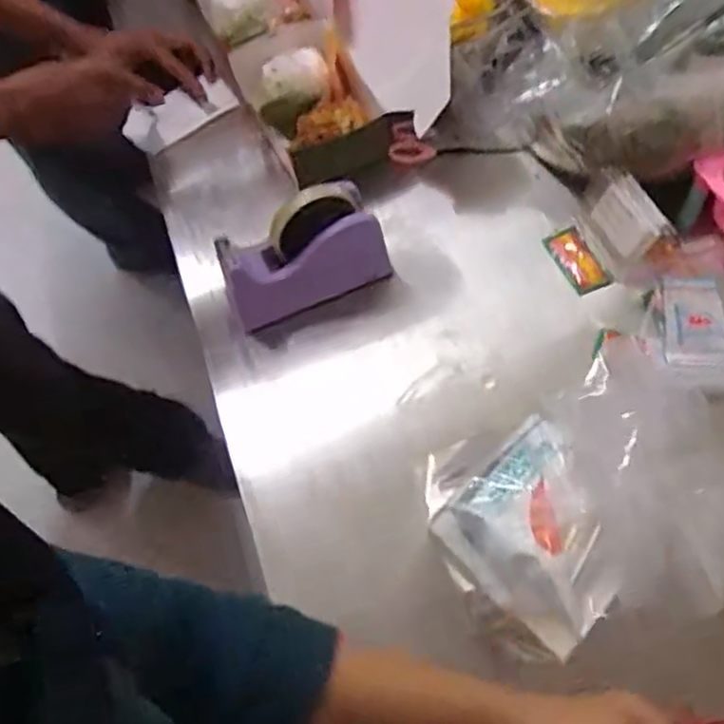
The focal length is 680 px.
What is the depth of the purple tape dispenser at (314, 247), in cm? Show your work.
Edge pixels: (225, 283), (379, 221)
Physical span ~ 15.5 cm
Span in pixels = sqrt((379 - 225)**2 + (283 - 221)**2) = 166 px
Depth = focal length * physical span / span in pixels = 680 * 15.5 / 166 = 63.5 cm
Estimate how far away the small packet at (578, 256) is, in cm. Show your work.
Edge pixels: (556, 232), (598, 289)
Physical span ~ 7.1 cm
Span in pixels = sqrt((598 - 556)**2 + (289 - 232)**2) = 71 px
Depth = focal length * physical span / span in pixels = 680 * 7.1 / 71 = 68.0 cm
